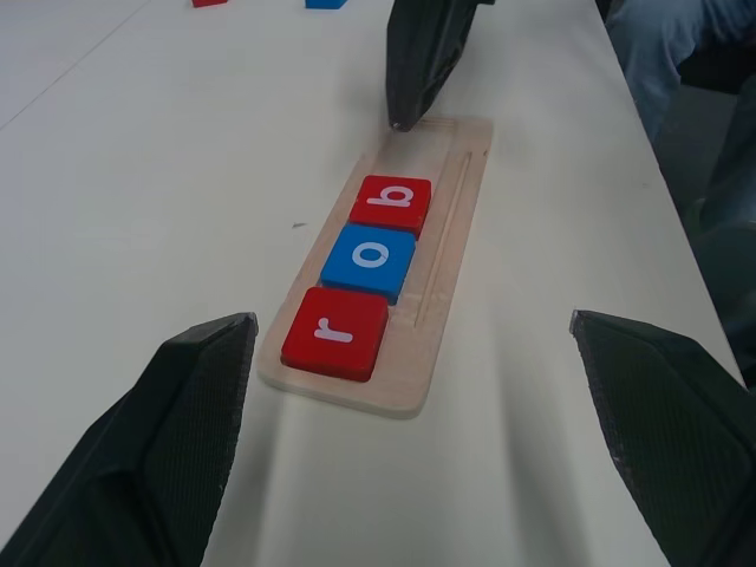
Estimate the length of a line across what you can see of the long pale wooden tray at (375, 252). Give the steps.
Physical span ≈ 6.0 cm
Opposite edges: (318, 237), (457, 274)
Span in the image = √((457 - 318)² + (274 - 237)²) = 144 px
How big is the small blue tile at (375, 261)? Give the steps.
Physical span ≈ 3.0 cm
Opposite edges: (333, 249), (407, 270)
Span in the image = √((407 - 333)² + (270 - 249)²) = 77 px
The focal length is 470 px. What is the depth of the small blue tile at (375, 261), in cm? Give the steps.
Depth = focal length · physical span / span in the image = 470 · 3.0 / 77 = 18.3 cm
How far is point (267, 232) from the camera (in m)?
0.202
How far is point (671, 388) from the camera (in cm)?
7.1
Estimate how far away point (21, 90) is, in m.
0.305
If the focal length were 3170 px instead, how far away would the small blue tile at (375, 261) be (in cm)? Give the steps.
Depth = focal length · physical span / span in the image = 3170 · 3.0 / 77 = 123.5 cm
